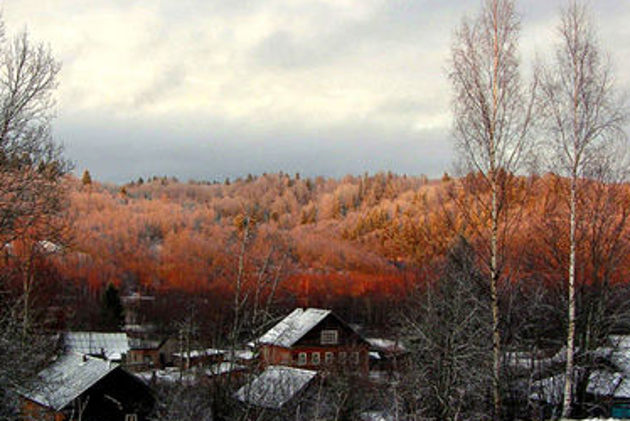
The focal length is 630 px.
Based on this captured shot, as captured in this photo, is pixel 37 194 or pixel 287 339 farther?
pixel 287 339

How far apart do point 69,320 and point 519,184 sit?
40.5 meters

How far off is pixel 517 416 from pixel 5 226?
1708 cm

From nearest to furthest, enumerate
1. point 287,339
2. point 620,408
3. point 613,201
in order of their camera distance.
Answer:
point 613,201, point 620,408, point 287,339

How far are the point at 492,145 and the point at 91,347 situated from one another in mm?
38732

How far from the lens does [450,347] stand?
56.3ft

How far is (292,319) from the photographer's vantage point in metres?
47.7

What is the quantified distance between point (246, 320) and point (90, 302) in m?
54.3

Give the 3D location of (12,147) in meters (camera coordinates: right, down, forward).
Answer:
(-5.44, -1.14, 10.76)

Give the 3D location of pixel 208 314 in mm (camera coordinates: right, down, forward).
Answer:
(-10241, 9914, 59007)

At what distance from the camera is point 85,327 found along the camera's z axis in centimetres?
5516

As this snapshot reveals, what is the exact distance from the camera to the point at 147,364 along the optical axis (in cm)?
5503

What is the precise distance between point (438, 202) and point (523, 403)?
327 inches

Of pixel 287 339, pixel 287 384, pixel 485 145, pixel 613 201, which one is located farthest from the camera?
pixel 287 339

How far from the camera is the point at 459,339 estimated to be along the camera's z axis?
1848 cm

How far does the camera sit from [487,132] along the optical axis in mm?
14506

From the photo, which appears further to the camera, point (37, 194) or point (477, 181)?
point (477, 181)

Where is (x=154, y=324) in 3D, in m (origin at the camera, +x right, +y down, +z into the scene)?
(-18.43, 13.05, 70.10)

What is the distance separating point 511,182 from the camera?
1468 centimetres

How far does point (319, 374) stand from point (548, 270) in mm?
9875

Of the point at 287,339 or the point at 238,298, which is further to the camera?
the point at 287,339

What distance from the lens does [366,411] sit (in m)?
24.1

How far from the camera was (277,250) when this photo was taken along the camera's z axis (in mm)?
18843
